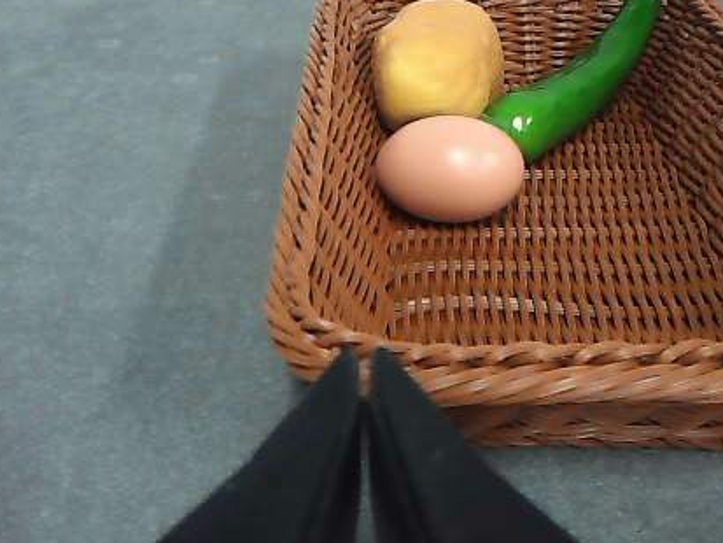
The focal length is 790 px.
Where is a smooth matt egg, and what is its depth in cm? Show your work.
Location: (450, 170)
Edges: (377, 169), (522, 169)
Size in pixels = 522 - 377 = 145 px
Physical size ≈ 5.8 cm
Distance = focal length * physical size / size in pixels = 790 * 5.8 / 145 = 31.6 cm
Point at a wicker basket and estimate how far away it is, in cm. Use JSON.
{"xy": [692, 281], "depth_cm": 30.0}
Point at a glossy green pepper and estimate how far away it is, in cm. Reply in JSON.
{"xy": [545, 114], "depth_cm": 35.4}
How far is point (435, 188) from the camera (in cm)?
30.9
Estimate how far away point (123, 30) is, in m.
0.546
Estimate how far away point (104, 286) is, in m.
0.321
